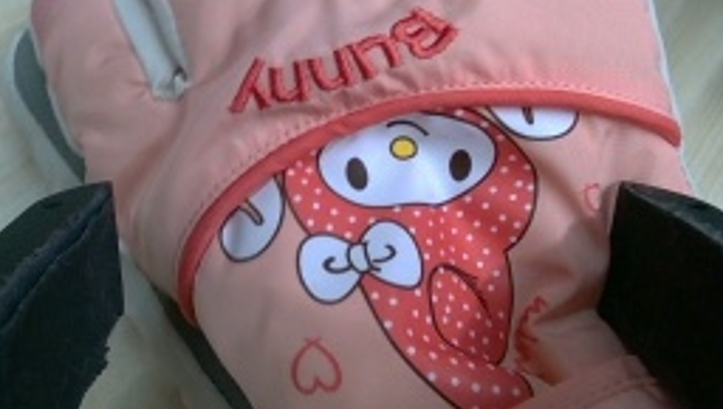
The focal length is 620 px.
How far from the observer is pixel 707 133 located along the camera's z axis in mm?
215

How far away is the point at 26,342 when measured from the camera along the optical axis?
0.214 ft

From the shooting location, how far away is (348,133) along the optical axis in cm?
8.6

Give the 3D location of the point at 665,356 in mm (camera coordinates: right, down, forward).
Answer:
(40, 20, 85)

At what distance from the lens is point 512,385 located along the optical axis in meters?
0.085

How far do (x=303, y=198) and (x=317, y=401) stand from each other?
0.089ft

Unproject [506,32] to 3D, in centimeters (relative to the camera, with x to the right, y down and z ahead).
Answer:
(2.1, -2.5, 9.1)

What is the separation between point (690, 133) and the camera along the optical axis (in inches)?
8.37

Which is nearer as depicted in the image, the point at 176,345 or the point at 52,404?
the point at 52,404

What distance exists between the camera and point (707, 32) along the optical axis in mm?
235

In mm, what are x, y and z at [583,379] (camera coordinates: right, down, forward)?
(28, 23, 83)

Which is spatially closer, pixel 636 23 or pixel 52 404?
pixel 52 404

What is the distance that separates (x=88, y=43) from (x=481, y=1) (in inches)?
2.53

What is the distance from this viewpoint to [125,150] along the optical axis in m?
0.095

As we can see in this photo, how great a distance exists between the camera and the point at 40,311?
0.068 metres

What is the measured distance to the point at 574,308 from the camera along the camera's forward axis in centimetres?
9.2

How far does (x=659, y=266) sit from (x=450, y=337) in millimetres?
29

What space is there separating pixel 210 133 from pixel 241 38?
1.7 cm

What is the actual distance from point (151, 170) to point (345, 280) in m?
0.036

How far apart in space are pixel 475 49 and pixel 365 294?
3.9 centimetres
